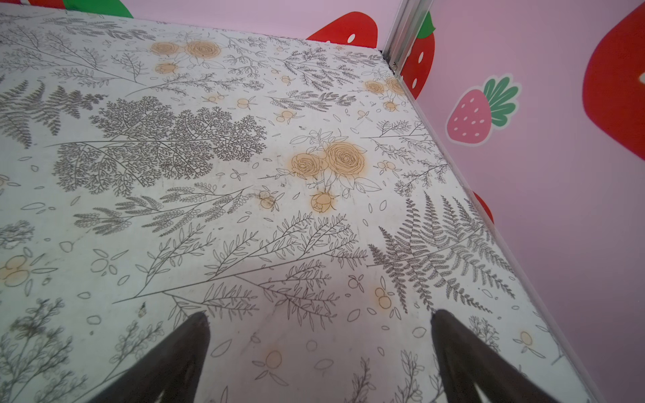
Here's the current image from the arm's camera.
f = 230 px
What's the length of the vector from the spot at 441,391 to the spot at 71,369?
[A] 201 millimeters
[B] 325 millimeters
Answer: [A]
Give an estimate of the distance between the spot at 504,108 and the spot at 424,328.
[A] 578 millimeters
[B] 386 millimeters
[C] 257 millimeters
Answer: [C]
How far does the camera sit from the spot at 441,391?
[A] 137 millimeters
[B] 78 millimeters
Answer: [A]
